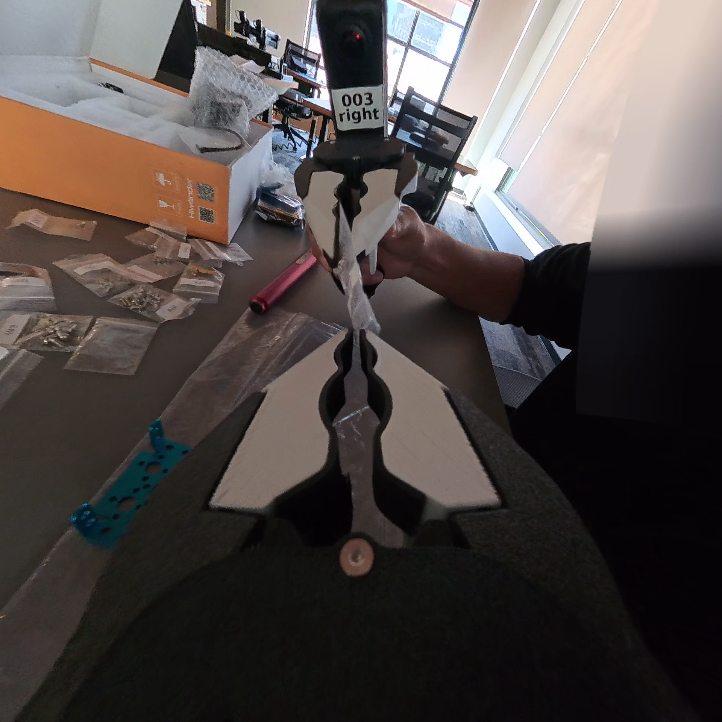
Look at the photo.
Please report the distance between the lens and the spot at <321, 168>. 9.0 inches
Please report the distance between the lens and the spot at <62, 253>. 10.9 inches
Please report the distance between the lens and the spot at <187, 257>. 12.9 inches
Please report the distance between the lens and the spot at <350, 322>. 13.6 inches
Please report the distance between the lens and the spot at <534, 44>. 163.3 inches
